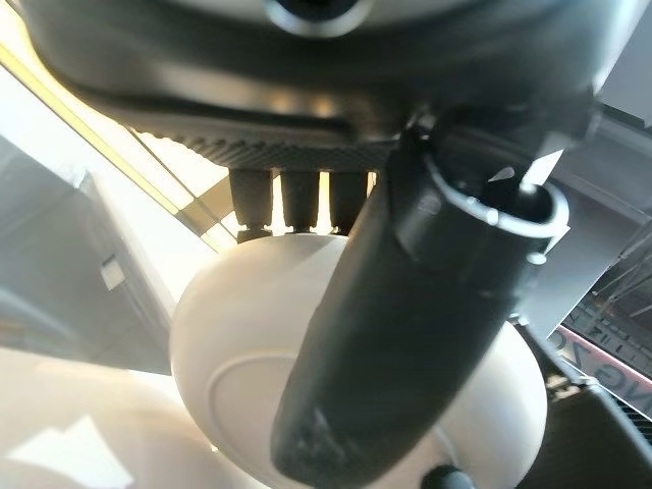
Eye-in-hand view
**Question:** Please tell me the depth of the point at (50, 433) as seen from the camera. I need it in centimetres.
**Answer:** 10.1 cm

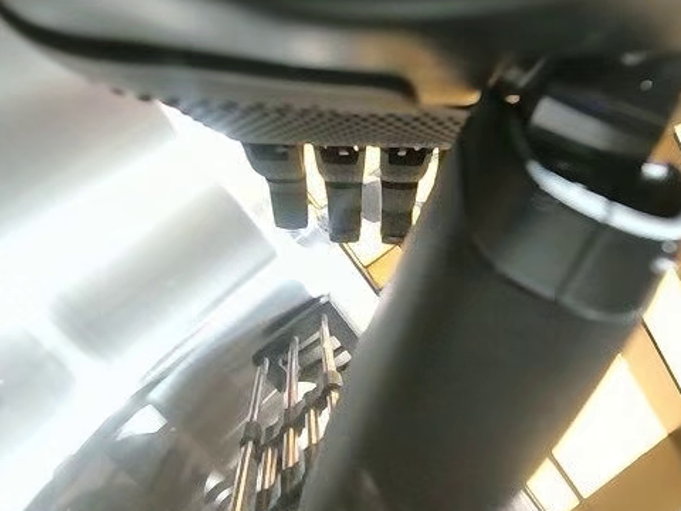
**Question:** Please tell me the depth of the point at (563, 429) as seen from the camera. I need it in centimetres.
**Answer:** 5.9 cm

